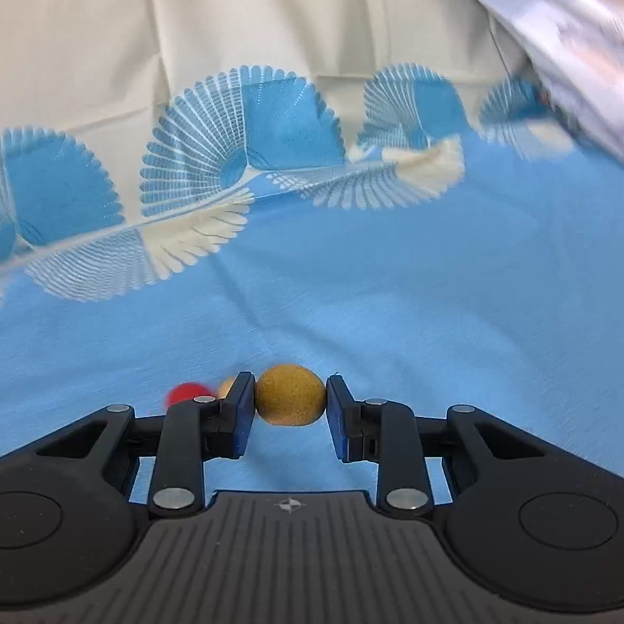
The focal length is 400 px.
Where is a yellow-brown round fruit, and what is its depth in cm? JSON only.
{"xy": [288, 393], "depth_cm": 12.6}
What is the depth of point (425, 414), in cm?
19.6
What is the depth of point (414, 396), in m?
0.207
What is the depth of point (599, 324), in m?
0.222
